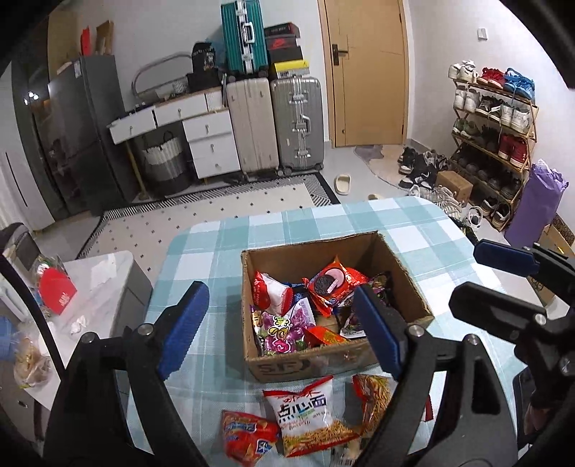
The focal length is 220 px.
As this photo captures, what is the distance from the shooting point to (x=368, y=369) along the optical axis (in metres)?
0.221

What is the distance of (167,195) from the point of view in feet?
5.456

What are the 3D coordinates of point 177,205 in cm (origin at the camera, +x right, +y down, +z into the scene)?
(-77.7, -15.2, 153.4)

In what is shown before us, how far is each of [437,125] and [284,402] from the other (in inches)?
95.05

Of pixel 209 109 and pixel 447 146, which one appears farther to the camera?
pixel 447 146

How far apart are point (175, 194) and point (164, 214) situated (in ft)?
0.929

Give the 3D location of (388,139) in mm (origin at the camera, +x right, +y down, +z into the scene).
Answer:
(1222, -978, 2156)

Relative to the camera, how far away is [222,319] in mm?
313

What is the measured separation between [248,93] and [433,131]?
5.972 ft

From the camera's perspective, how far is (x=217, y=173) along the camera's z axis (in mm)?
1647

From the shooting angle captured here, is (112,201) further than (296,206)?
Yes

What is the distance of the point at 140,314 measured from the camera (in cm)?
54.4

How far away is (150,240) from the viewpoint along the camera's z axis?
4.039 feet

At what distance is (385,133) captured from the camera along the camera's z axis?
2.109 meters

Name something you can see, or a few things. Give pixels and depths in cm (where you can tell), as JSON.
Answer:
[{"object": "cardboard box", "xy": [338, 359], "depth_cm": 18.3}, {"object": "desk", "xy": [223, 252], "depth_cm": 43.8}, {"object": "red-and-white packet", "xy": [270, 291], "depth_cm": 28.1}, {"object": "orange chip bag", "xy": [248, 435]}, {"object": "purple candy packet", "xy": [280, 331], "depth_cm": 24.0}, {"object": "white noodle-snack bag", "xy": [309, 413], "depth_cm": 16.2}]

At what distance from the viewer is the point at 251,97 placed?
132.3 cm

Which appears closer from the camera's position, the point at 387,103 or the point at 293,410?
the point at 293,410

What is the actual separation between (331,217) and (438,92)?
6.901 feet
